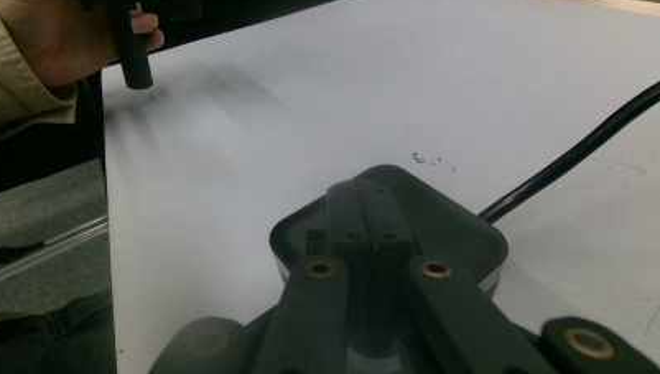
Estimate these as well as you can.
Between the surface at (x=415, y=244) and the surface at (x=338, y=78), which is nearer the lens? the surface at (x=415, y=244)
Between the surface at (x=461, y=215) and the surface at (x=153, y=144), which is nearer the lens? the surface at (x=461, y=215)
Between the surface at (x=125, y=53) and the surface at (x=641, y=252), which is nearer the lens? the surface at (x=641, y=252)
